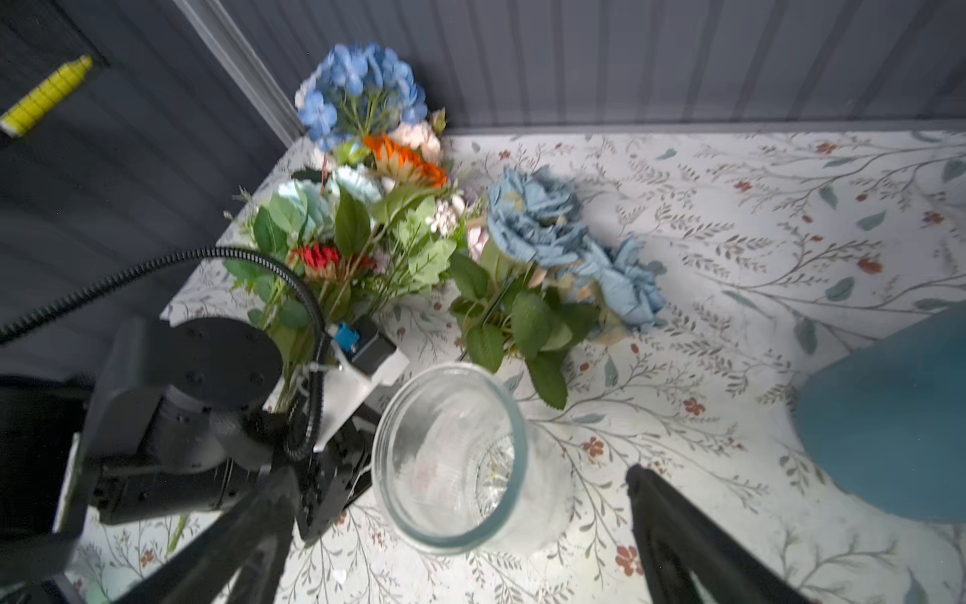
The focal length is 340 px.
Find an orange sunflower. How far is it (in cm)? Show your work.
Pixel: (400, 162)
Opposite edges: (364, 144), (443, 186)
Size in pixels = √((443 − 364)² + (186 − 144)²) = 89 px
Real size ≈ 9.5 cm
Depth = focal length × real size ÷ size in pixels = 340 × 9.5 ÷ 89 = 36.3 cm
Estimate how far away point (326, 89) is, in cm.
43.5
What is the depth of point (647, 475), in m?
0.09
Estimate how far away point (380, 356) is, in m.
0.23
